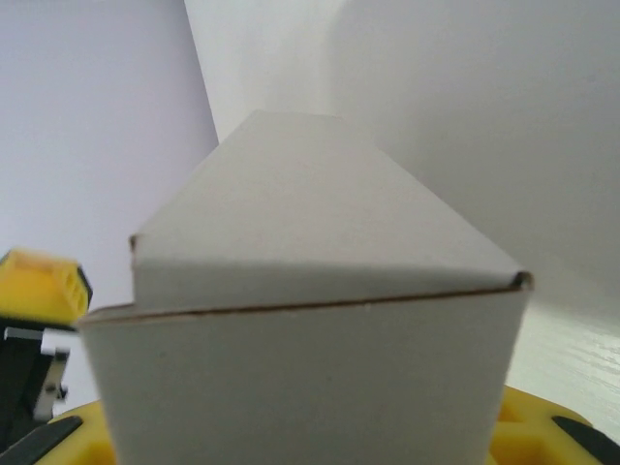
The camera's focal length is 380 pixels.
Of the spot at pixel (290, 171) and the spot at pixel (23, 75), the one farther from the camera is the spot at pixel (23, 75).
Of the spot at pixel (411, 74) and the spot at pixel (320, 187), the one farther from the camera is the spot at pixel (411, 74).
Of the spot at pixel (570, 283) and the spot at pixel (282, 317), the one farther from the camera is the spot at pixel (570, 283).
